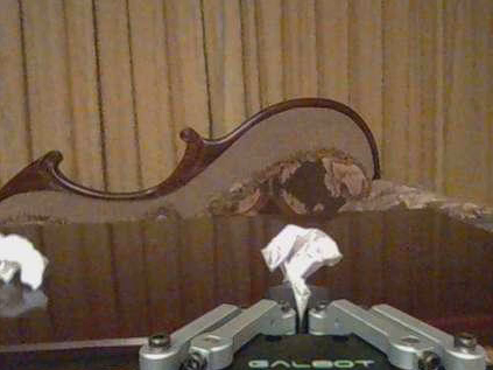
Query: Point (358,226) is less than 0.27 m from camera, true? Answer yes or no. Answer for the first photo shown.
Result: No
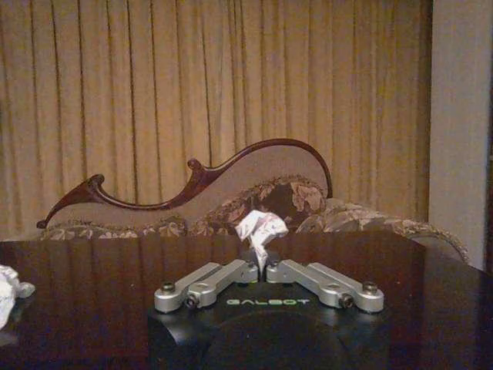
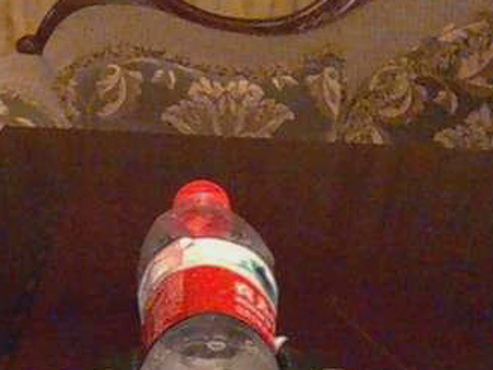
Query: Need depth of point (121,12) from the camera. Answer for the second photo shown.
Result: Roughly 2.2 m from the viewpoint.
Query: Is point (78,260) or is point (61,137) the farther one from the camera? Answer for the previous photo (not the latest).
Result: Farther: point (61,137)
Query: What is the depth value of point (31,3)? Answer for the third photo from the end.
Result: Roughly 2.3 m from the viewpoint.
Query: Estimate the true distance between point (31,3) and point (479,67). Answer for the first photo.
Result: Around 2.4 m.
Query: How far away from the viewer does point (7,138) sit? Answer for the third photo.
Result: I'd say 0.5 m.
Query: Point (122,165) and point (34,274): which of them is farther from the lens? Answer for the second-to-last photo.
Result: Point (122,165), I'd say.
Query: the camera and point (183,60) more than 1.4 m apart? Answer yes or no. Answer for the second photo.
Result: Yes
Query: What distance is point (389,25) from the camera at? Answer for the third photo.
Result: About 1.7 m.
